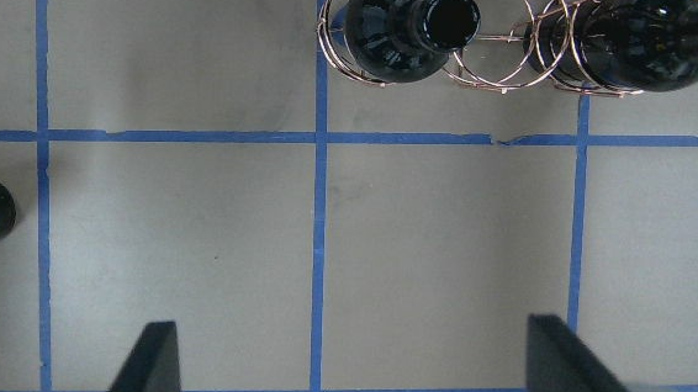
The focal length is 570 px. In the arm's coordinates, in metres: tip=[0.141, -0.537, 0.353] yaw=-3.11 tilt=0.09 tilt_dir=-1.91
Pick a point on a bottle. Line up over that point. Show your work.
Bottle: at (406, 21)
Where the gripper would land: (309, 179)
Gap right in the picture ≈ 0.042 m
Gap up in the picture ≈ 0.105 m
Picture right, in the arm's axes = (cos(yaw), sin(yaw)) = (cos(-3.11), sin(-3.11)) = (-1.000, -0.032)
Picture up, in the arm's axes = (-sin(yaw), cos(yaw)) = (0.032, -1.000)
Move = gap right · picture right + gap up · picture up = 0.042 · (-1.000, -0.032) + 0.105 · (0.032, -1.000) = (-0.039, -0.106) m
Goal = tip + move = (0.141, -0.537) + (-0.039, -0.106) = (0.102, -0.643) m
Length of the move = √((-0.039)² + (-0.106)²) = 0.113 m
Lined up before the move (within 0.02 m)? 0.113 ≥ 0.02, so no
